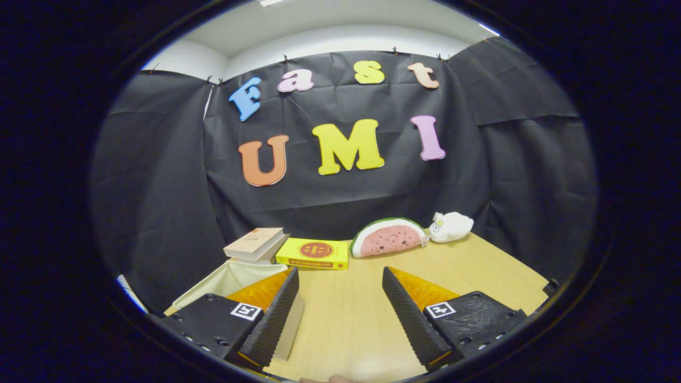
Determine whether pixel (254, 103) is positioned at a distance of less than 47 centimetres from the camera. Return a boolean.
False
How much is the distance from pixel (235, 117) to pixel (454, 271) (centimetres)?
Measured in 3D, the distance from pixel (235, 117) to pixel (454, 271) is 151.2 centimetres.
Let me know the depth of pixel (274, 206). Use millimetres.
Measured from the camera, pixel (274, 206) is 946 millimetres away.
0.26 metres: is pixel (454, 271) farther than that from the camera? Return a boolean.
True
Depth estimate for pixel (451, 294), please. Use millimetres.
Along the camera's viewing axis, pixel (451, 294) is 76 millimetres out.
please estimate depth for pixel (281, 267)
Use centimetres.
Pixel (281, 267) is at a depth of 32.9 centimetres.
